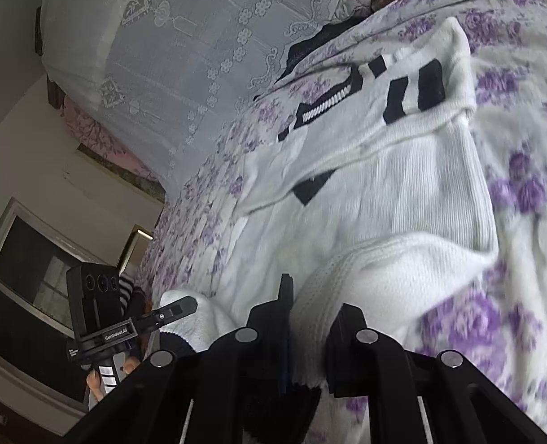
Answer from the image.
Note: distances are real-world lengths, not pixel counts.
Say how far the point at (426,388) is from the point at (404,23).
15.7 inches.
I'd like the distance from the camera to the point at (115,174).
68.2 inches.
If I'm looking through this camera, how far away is the point at (346,338)?
3.1 inches.
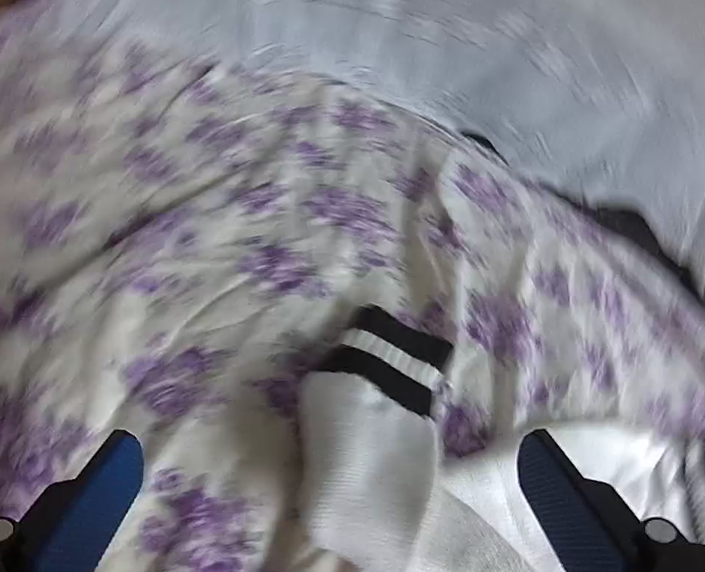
Say how far the point at (267,480) is from the point at (612,229).
21.5 inches.
I'd like the distance from the camera to the point at (395,223).
14.3 inches.
If I'm looking through this camera, how far away is the point at (4,125)?
12.0 inches.
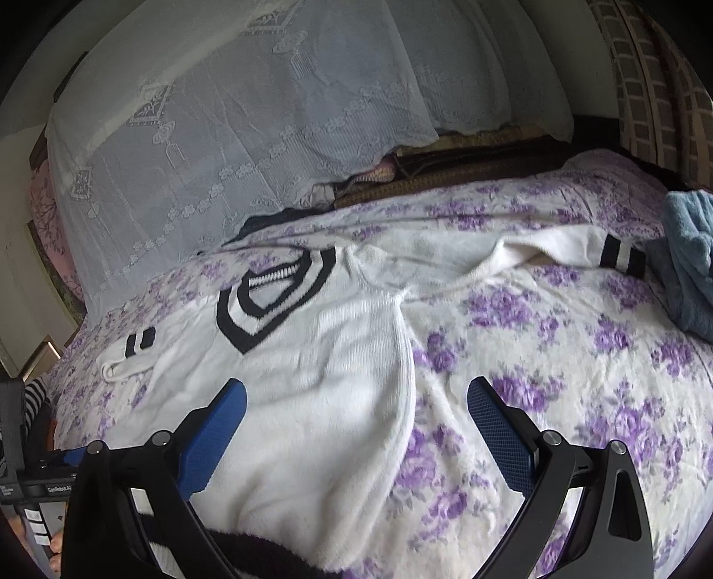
Say how far the point at (141,402) is from the point at (140,310).
19.0 inches.
I'd like the distance from the camera to the point at (141,311).
23.1 inches.
If I'm looking through this camera, how far away is the point at (141,402)?
10.3 inches.
